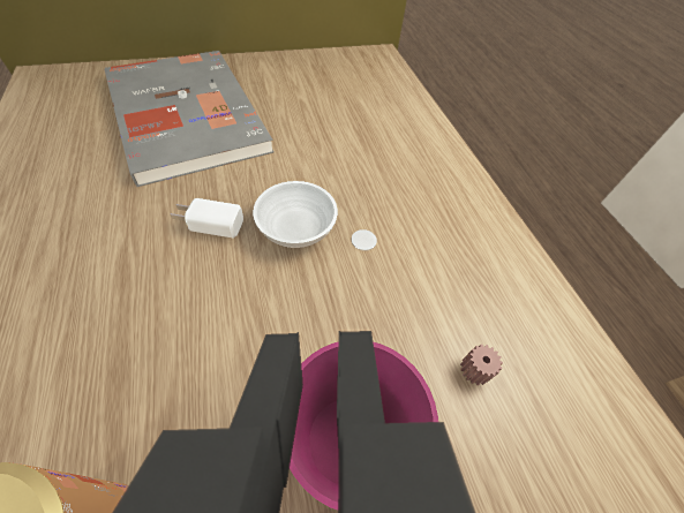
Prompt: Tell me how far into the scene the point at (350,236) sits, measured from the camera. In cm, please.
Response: 37.0 centimetres

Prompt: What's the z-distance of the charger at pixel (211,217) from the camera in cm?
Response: 34.1 centimetres

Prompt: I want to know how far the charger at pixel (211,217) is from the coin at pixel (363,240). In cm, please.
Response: 14.8 centimetres

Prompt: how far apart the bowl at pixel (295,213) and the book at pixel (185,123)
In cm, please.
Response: 18.4 centimetres

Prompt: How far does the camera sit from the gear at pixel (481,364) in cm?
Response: 27.6 centimetres

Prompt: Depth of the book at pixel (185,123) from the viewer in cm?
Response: 42.9 centimetres

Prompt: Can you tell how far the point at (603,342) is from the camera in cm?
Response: 32.0 centimetres

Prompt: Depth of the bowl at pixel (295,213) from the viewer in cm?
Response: 37.8 centimetres

